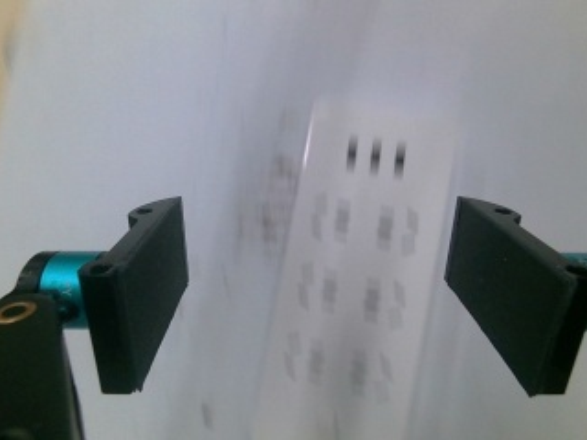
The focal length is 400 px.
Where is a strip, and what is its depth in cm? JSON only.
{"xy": [353, 275], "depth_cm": 24.0}
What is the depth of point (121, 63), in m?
0.345
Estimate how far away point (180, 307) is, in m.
0.294
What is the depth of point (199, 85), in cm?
32.1
